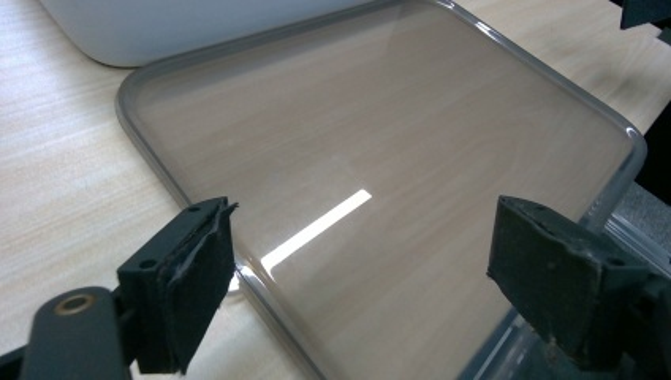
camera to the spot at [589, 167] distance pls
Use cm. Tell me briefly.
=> The camera is separated from the spot at [589, 167] by 25.0 cm.
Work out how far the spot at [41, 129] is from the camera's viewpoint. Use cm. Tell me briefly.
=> Looking through the camera, the spot at [41, 129] is about 16.7 cm away.
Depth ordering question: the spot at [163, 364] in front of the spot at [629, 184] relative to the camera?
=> Yes
